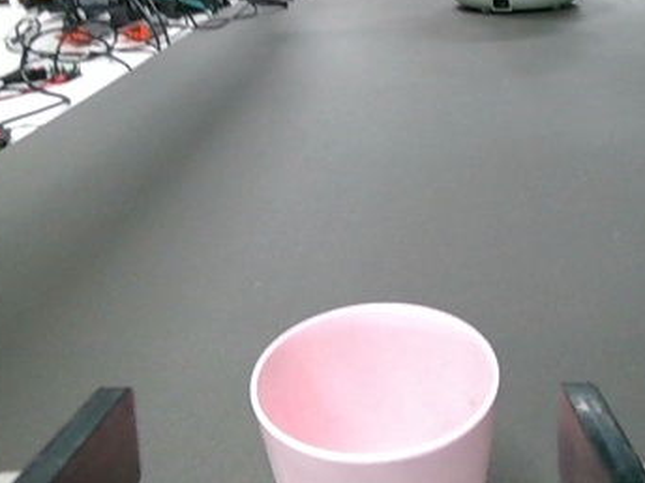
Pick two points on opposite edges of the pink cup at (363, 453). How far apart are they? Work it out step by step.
Actual size ≈ 6.4 cm
Endpoints: (267, 453), (488, 453)
Apparent size = 488 - 267 = 221 px
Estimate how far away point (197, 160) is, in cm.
65.8
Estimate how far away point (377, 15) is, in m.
1.346
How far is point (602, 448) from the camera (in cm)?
12.4
